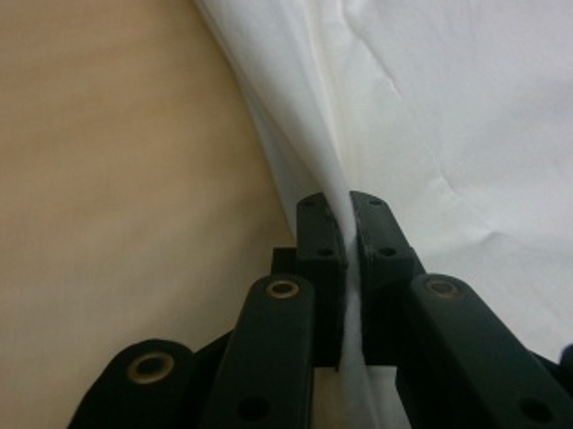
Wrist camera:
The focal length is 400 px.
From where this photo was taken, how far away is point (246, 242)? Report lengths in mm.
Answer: Somewhere near 119 mm.
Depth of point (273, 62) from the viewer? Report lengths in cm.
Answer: I'd estimate 12.9 cm.
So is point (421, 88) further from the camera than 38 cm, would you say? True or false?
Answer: false
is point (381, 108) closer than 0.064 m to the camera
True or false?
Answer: false
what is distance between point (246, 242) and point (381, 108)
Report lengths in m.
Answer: It comes to 0.069 m.
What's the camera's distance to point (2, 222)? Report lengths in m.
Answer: Estimated at 0.115 m.
